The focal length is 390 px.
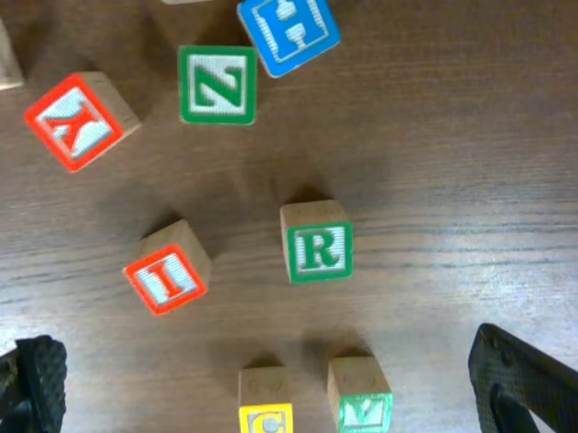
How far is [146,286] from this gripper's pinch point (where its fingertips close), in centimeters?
10.5

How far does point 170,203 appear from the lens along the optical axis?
0.199 meters

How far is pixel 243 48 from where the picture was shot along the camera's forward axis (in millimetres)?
148

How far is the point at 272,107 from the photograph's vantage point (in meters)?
0.187

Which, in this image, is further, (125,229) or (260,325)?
(260,325)

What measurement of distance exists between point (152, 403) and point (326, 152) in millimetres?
194

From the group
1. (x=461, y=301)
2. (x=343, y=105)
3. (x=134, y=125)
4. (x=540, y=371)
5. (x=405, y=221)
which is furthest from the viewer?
(x=461, y=301)

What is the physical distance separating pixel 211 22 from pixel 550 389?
0.173 m

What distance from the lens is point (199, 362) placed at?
0.780ft

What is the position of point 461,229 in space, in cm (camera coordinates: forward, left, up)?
(22.2, -9.4, -0.7)

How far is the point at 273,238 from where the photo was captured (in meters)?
0.212

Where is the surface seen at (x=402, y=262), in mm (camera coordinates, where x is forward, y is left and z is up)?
(226, -63, -26)

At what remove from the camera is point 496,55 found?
190 mm

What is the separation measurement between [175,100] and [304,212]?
0.082 meters

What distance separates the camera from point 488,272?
0.766ft

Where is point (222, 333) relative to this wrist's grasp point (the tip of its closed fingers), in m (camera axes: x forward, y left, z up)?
(0.137, 0.031, -0.036)

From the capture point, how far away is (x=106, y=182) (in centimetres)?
19.1

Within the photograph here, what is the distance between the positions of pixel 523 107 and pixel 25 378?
22.6 cm

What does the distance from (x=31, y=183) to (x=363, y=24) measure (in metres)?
0.178

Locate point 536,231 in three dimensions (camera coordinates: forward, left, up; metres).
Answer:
(0.227, -0.136, -0.008)

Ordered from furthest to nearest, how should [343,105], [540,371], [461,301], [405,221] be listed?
[461,301] → [405,221] → [343,105] → [540,371]

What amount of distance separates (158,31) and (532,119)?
0.185 meters

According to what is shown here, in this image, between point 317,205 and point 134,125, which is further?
point 317,205

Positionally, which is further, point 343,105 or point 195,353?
point 195,353

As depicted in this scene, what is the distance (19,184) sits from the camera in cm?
18.7

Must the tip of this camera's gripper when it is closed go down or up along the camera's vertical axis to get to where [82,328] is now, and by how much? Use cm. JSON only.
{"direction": "down", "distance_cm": 3.3}

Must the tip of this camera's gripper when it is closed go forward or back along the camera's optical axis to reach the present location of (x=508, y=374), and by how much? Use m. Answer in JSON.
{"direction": "back", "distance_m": 0.017}
